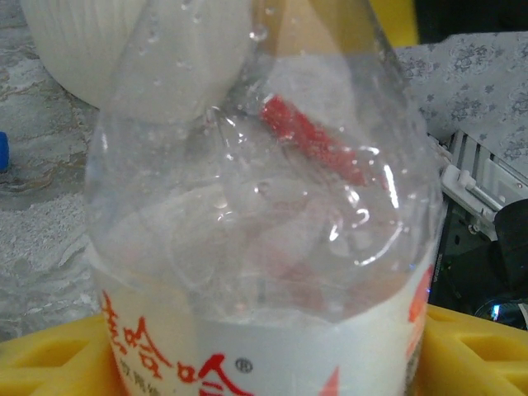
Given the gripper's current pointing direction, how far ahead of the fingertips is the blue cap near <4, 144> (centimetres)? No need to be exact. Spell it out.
seventeen centimetres
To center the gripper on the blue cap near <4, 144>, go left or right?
left
